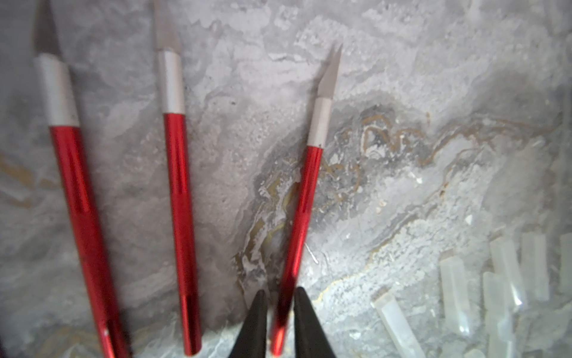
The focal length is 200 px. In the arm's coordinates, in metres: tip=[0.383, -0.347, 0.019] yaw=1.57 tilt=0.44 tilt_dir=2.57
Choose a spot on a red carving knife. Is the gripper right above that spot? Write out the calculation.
Red carving knife: at (58, 103)
Where the gripper would land: (281, 296)
Gap right in the picture ≈ -0.076 m
Gap up in the picture ≈ 0.078 m
Picture right, in the arm's axes = (cos(yaw), sin(yaw)) = (cos(1.57), sin(1.57)) = (0.001, 1.000)
Picture up, in the arm's axes = (-sin(yaw), cos(yaw)) = (-1.000, 0.001)
Move = gap right × picture right + gap up × picture up = -0.076 × (0.001, 1.000) + 0.078 × (-1.000, 0.001) = (-0.078, -0.076) m
New position = tip + move = (0.383, -0.347) + (-0.078, -0.076) = (0.305, -0.423) m
Length of the move = √((-0.078)² + (-0.076)²) = 0.109 m
Lined up (within 0.02 m)? 0.109 ≥ 0.02, so no
